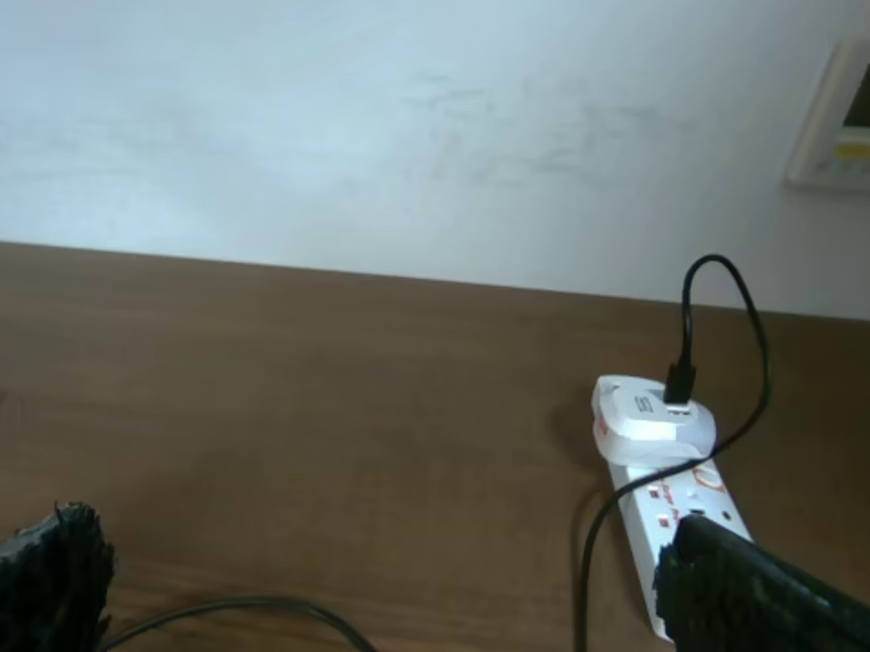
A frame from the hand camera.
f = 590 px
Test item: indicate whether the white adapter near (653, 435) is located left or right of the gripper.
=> right
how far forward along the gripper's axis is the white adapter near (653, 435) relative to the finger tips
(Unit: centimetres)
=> about 22.9 centimetres
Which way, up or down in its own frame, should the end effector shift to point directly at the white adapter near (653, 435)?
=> down
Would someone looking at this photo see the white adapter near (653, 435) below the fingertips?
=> no
